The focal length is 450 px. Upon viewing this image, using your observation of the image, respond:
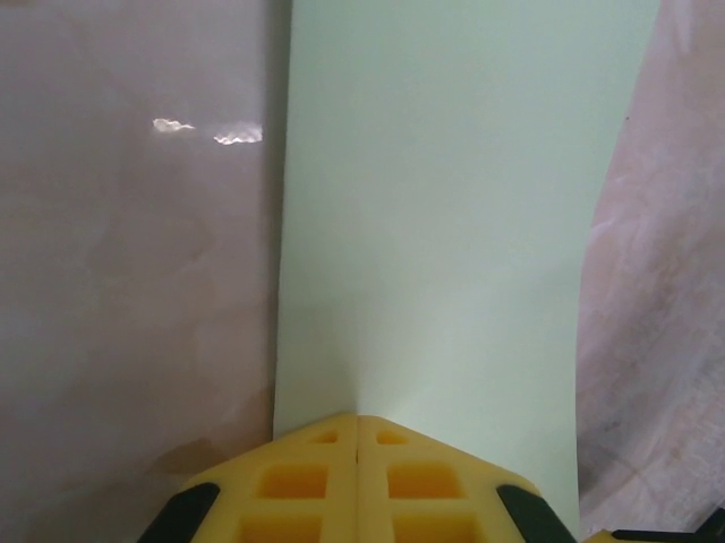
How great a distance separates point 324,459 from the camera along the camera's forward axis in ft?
0.236

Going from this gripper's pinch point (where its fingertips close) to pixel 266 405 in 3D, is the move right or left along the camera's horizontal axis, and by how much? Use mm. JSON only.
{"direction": "left", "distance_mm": 17}

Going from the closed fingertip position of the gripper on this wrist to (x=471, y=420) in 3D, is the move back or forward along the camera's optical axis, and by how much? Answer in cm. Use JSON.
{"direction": "forward", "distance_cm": 2.5}

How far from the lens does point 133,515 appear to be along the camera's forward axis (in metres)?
0.074

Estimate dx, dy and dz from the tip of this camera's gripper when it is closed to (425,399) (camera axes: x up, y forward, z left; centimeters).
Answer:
(0.5, 1.0, -1.6)

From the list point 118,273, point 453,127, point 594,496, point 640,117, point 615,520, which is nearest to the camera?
point 118,273

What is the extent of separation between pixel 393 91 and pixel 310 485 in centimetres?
6.6

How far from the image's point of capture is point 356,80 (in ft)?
0.226

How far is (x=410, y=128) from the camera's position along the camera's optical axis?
0.076 metres

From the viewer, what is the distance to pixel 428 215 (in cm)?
8.4

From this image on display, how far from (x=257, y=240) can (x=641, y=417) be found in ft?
0.698

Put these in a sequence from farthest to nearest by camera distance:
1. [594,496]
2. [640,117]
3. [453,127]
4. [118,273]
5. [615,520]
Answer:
[615,520]
[594,496]
[640,117]
[453,127]
[118,273]

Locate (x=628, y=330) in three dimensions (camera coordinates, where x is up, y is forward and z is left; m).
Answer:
(-0.021, 0.163, -0.101)

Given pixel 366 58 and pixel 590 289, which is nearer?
pixel 366 58

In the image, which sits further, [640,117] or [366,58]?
[640,117]

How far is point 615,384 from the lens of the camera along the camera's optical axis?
0.173 m

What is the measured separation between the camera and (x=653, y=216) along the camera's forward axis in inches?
5.67

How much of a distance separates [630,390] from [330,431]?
159 millimetres

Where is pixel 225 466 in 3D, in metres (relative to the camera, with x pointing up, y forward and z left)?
(-0.030, 0.069, 0.020)

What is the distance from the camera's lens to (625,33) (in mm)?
103

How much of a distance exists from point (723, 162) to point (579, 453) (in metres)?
0.122

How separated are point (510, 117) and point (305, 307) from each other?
5.6cm

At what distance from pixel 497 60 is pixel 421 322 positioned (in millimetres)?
53

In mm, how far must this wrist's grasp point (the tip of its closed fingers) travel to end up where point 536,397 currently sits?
70

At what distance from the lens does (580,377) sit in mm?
153

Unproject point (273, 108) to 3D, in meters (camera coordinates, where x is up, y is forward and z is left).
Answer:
(0.024, 0.065, 0.012)

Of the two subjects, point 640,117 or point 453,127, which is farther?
point 640,117
